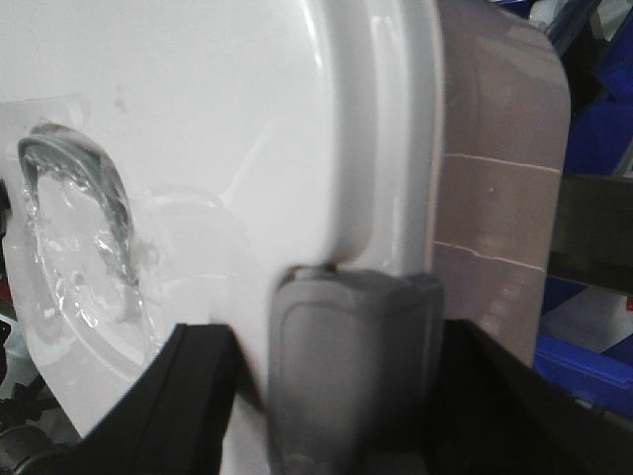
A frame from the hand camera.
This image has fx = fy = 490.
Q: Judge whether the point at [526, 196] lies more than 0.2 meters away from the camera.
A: No
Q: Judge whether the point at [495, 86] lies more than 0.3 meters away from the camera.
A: No
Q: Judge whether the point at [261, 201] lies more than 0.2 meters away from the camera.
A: No
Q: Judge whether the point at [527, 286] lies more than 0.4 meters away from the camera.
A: No
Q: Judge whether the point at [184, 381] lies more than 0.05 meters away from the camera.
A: Yes
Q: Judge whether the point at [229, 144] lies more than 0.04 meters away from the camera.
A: Yes
